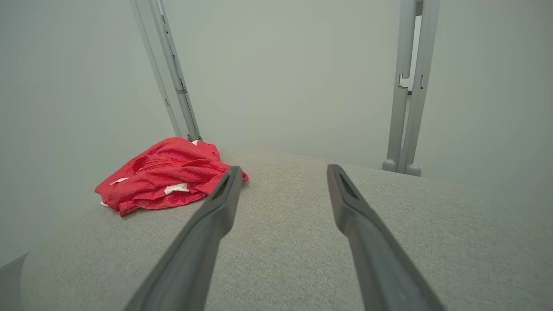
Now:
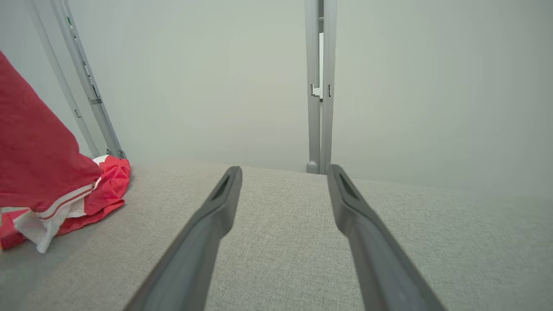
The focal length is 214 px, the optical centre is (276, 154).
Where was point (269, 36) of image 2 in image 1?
[355, 23]
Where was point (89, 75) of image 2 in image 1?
[177, 67]
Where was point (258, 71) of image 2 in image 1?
[339, 61]
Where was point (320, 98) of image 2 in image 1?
[409, 91]
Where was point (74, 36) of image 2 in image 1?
[166, 32]
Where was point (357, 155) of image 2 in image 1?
[449, 156]
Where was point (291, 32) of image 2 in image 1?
[381, 17]
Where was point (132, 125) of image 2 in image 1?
[210, 113]
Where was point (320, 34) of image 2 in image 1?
[417, 17]
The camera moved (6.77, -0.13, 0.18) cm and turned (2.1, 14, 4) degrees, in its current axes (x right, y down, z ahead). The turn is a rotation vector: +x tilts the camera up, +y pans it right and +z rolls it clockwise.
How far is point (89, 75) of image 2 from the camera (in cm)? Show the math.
Same point in image 1: (177, 67)
Lens distortion: too large to triangulate
Depth by eye ≈ 91.9 cm
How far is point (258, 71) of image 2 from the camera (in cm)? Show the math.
Same point in image 1: (339, 61)
Lens distortion: small
Corrected for the turn = (339, 61) rotated by (-2.1, -14, -4) degrees = (279, 71)
Disparity in x = 279 − 258 = 21 px
Pixels from centre = 279 − 276 = 3 px
Depth = (focal length × move right − pixels from centre × move ahead) / disparity = (214 × 6.77 − 3 × 0.18) / 21 = (1448.78 − 0.54) / 21 = 1448.24 / 21 = 69.0 cm
